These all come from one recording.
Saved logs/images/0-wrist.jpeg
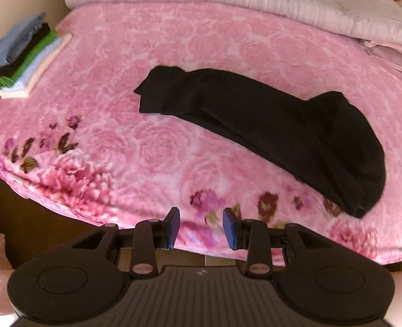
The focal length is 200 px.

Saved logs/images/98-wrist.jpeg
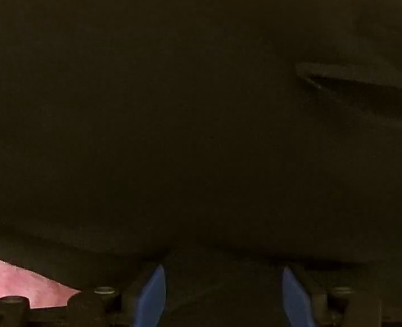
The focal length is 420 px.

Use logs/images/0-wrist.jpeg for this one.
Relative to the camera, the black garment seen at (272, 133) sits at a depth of 39.9 centimetres.
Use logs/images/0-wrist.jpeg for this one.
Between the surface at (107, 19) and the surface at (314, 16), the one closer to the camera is the surface at (314, 16).
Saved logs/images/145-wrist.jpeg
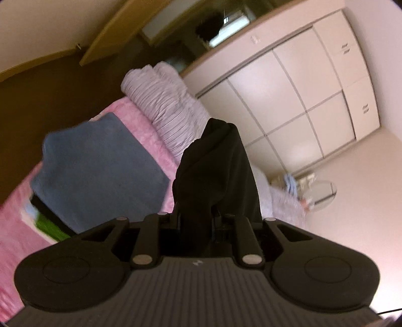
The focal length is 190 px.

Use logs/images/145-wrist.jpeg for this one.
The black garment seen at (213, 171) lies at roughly 12.7 centimetres from the camera.
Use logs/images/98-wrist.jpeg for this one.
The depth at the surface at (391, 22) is 27.4 centimetres.
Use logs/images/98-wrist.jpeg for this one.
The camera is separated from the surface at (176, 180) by 21.6 centimetres.
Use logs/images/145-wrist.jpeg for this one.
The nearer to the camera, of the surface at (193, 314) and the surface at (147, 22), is the surface at (193, 314).
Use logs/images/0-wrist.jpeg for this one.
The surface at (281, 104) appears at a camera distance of 43.7 centimetres.
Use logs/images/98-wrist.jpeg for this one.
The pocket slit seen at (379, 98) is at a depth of 24.3 centimetres.
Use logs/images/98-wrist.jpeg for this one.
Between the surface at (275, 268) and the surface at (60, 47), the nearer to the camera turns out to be the surface at (275, 268).
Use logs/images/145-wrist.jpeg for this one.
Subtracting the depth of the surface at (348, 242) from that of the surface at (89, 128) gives -108.8 centimetres.
